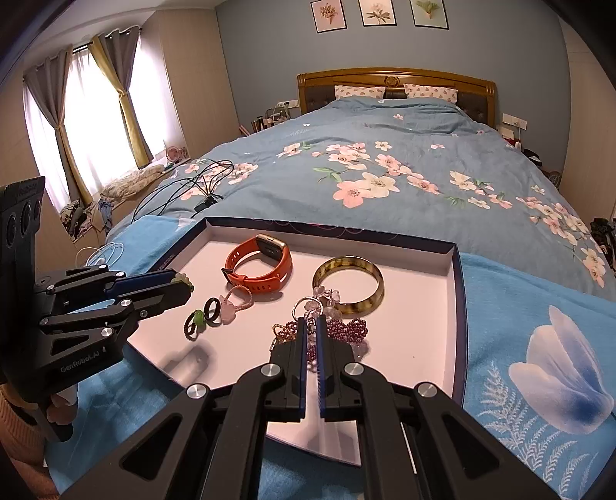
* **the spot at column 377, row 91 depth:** 147.6 cm.
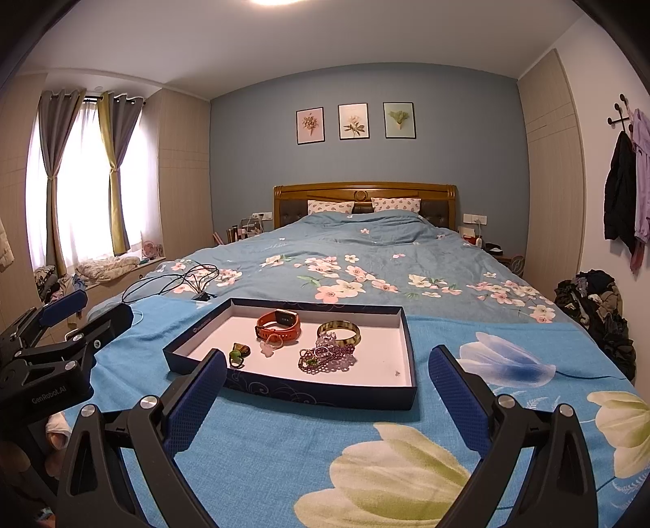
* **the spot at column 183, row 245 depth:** 244.3 cm.
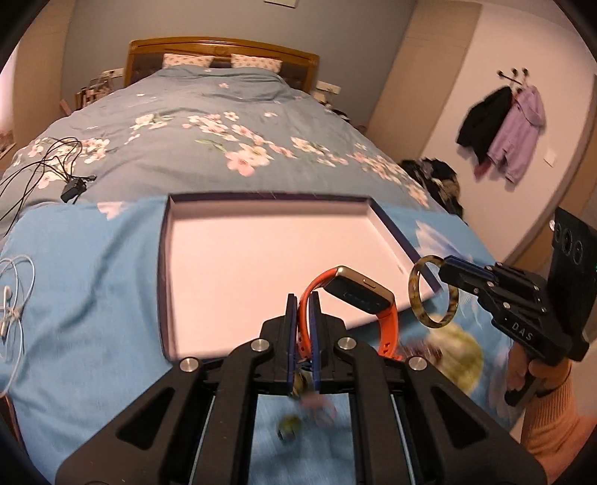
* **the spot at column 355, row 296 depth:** 13.0 cm.
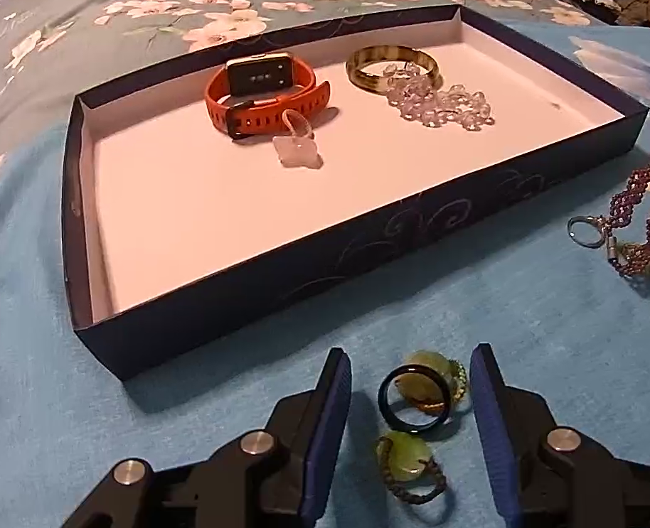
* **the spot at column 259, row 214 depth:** 19.1 cm.
